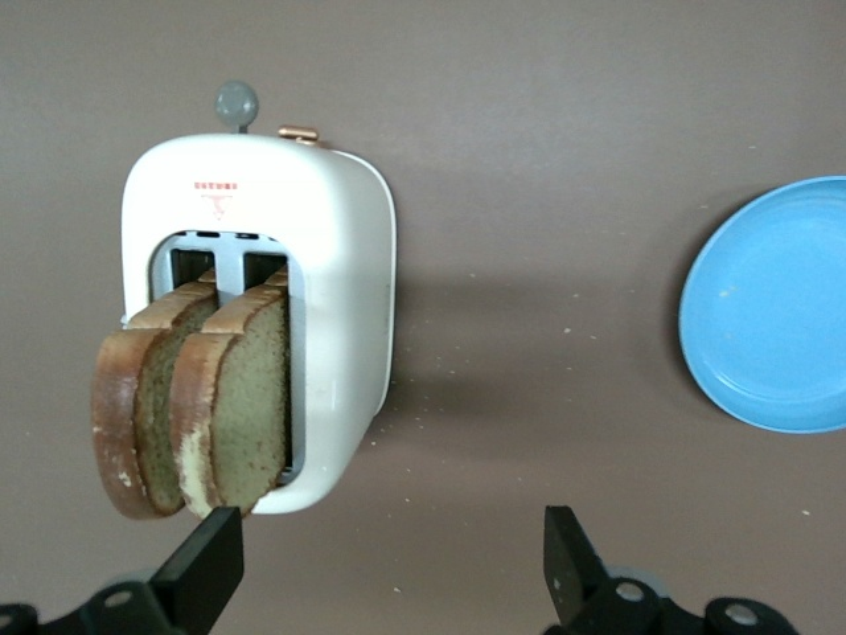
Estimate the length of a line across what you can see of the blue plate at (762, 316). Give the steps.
Actual size: about 18.4 cm
Edges: (762, 196), (762, 426)
Apparent size = 426 - 196 = 230 px
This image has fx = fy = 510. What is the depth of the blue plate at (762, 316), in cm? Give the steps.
Depth = focal length * actual size / apparent size = 510 * 18.4 / 230 = 40.8 cm
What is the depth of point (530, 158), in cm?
40.1
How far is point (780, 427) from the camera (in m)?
0.41
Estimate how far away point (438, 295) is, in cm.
43.2
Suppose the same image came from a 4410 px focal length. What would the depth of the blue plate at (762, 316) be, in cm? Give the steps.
Depth = focal length * actual size / apparent size = 4410 * 18.4 / 230 = 352.8 cm
